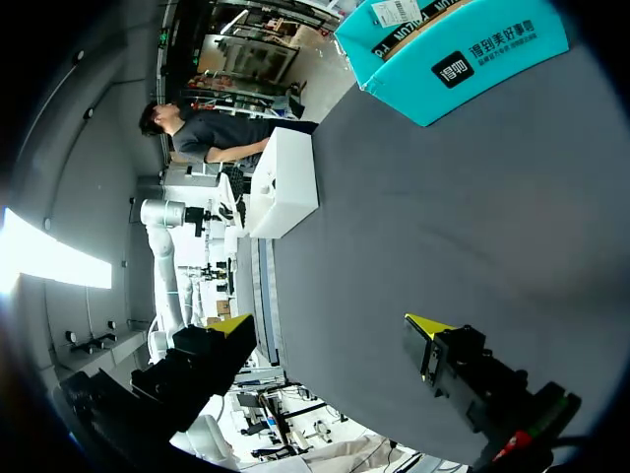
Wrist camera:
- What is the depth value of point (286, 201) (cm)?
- 58 cm
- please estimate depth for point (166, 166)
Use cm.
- 375 cm
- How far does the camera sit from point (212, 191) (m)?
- 4.42 m
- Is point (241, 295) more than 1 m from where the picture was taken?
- yes
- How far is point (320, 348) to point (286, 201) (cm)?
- 47 cm
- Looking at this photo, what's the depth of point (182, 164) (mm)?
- 3983 mm
